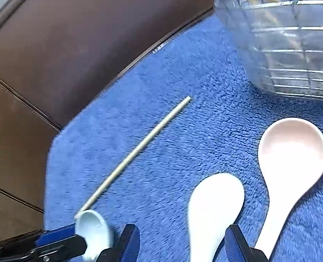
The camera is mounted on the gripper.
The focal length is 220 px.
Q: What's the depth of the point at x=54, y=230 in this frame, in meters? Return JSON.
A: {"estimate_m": 0.180}
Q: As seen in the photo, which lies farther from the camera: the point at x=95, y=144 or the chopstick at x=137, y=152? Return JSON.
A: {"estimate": "point at x=95, y=144"}
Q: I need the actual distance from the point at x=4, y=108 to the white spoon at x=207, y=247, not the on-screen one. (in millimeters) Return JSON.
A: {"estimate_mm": 504}
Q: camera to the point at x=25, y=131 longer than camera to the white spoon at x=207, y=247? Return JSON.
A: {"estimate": true}
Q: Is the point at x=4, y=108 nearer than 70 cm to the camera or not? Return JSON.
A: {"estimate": true}
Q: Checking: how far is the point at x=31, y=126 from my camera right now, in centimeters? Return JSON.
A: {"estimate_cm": 46.5}
